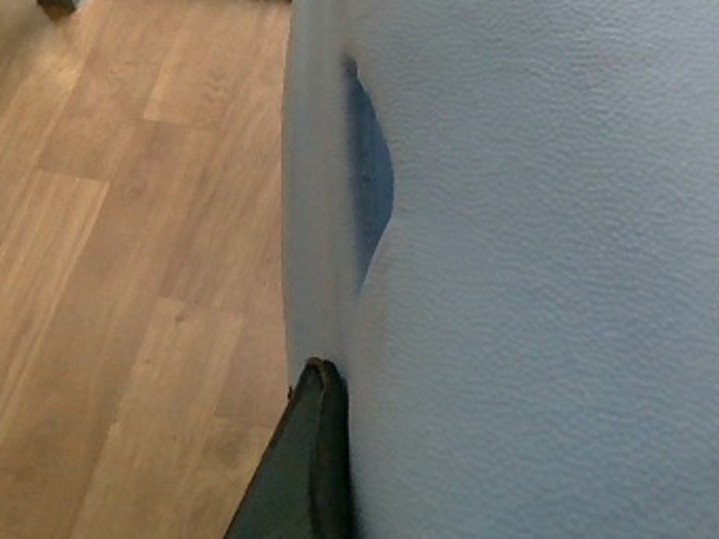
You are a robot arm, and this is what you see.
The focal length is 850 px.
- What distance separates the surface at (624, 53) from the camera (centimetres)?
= 7
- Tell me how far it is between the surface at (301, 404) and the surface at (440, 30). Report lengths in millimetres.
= 38
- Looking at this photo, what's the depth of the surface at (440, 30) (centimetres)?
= 8
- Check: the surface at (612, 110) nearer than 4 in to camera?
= Yes.
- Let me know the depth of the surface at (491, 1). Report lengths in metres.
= 0.07
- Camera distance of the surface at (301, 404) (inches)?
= 3
